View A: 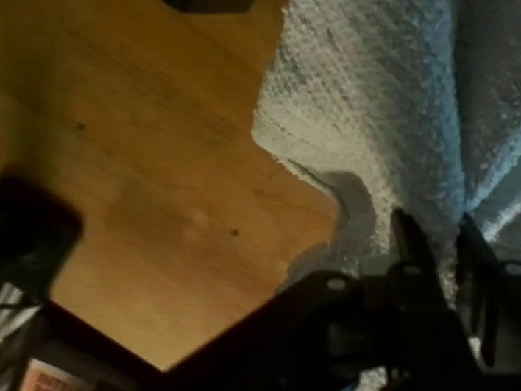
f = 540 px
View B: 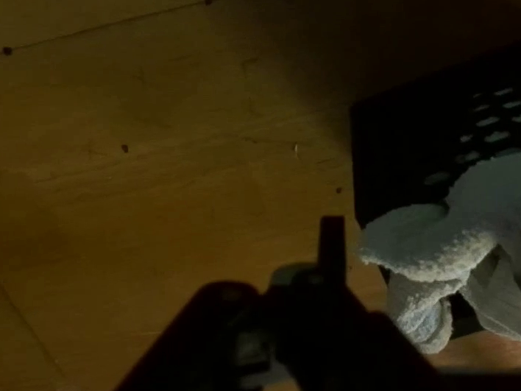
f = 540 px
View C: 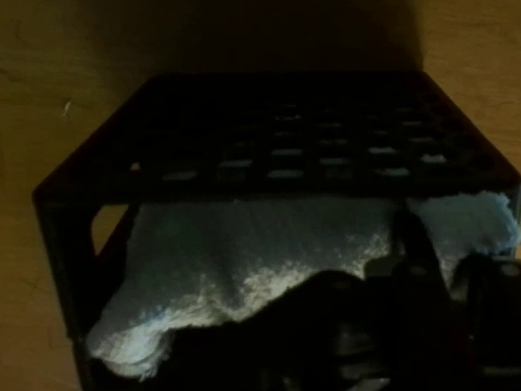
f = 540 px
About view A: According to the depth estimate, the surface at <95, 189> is 17.5 inches from the camera.
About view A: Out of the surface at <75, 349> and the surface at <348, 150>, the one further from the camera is the surface at <75, 349>.
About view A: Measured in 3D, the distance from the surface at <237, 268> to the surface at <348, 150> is 11.5 inches.
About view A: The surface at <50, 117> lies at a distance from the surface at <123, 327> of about 7.3 inches.
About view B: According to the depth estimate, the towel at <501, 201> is 6.2 inches from the camera.
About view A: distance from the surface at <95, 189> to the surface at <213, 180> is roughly 3.8 inches
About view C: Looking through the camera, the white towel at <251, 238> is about 6.4 inches away.
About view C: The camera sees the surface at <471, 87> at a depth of 10.3 inches.
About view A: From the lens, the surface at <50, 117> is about 17.0 inches away.
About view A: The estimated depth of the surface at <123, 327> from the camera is 19.1 inches.
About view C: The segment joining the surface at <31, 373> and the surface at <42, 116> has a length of 6.7 inches.
